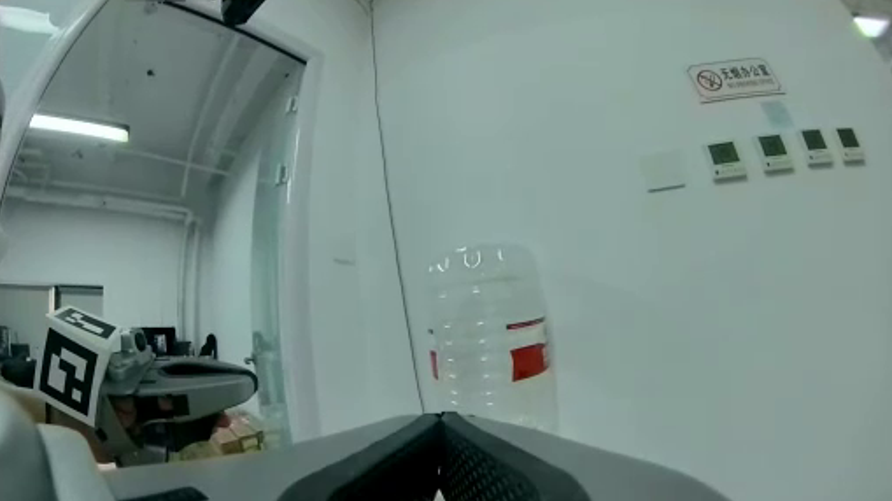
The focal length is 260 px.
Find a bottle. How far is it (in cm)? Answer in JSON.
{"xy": [489, 333], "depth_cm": 45.2}
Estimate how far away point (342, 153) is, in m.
1.008
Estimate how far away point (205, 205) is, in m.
3.297
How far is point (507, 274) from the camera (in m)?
0.468
